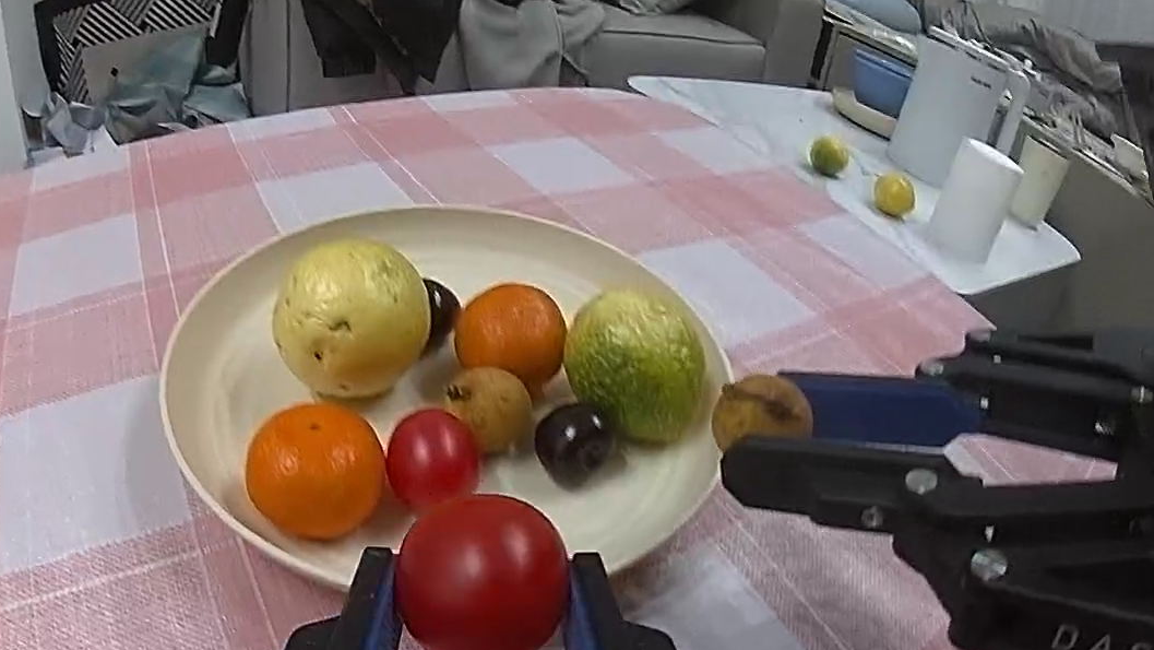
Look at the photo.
Between the cream plate and the red tomato, the nearer to the camera turns out to be the red tomato.
Between the white side table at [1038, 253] and the yellow fruit, the nearer to the camera turns out to be the yellow fruit.
To grasp the yellow fruit, the gripper must open about 0.053 m.
